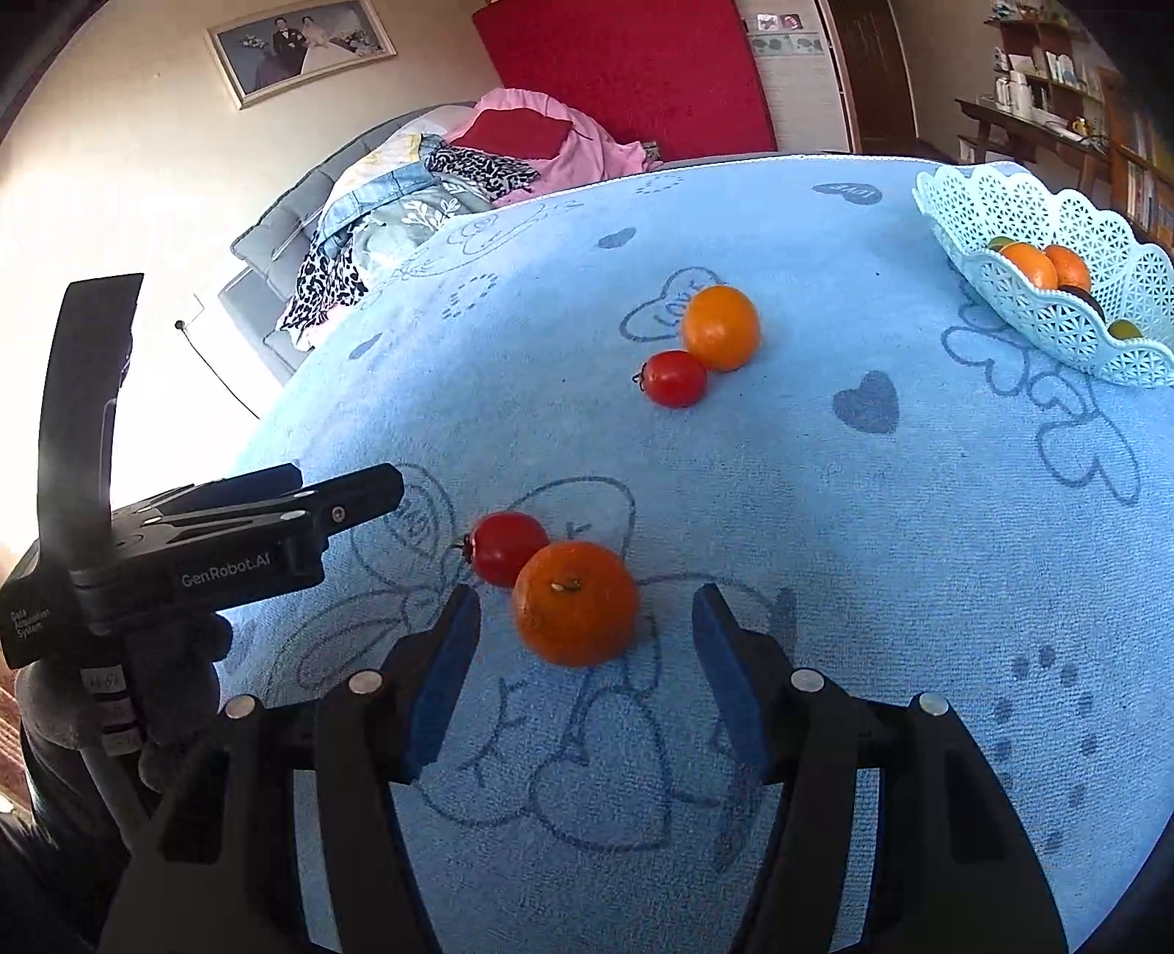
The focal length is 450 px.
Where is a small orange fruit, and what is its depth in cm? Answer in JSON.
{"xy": [577, 597], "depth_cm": 12.1}
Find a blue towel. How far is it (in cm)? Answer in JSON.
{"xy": [910, 498], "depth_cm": 12.8}
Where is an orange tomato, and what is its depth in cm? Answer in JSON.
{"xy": [719, 326], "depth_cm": 18.0}
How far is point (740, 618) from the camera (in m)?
0.131
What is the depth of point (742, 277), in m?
0.242
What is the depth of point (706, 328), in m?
0.183
